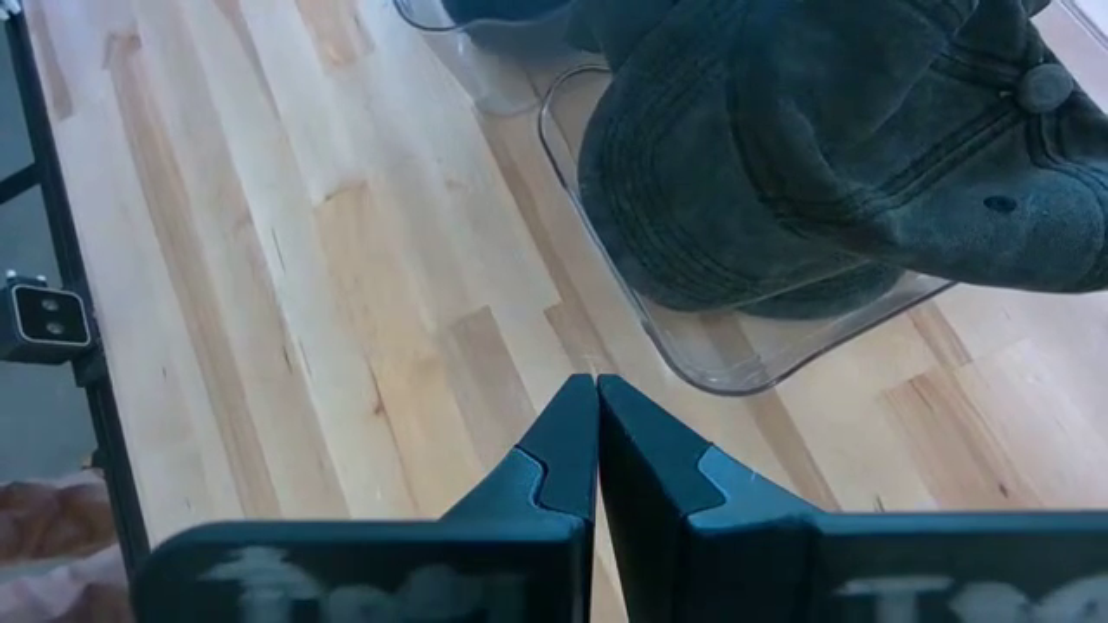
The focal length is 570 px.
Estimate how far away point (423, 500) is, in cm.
34.5
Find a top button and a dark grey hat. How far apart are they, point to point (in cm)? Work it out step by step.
Top button: at (1048, 85), depth: about 21.1 cm
Dark grey hat: at (833, 137), depth: about 20.3 cm
Difference across the image: about 8.8 cm
Depth difference = 21.1 - 20.3 = 0.8 cm
Straight-line distance = sqrt(difference across the image^2 + depth difference^2) = sqrt(8.8^2 + 0.8^2) = 8.8 cm
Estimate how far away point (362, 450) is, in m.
0.359
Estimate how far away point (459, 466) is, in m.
0.346
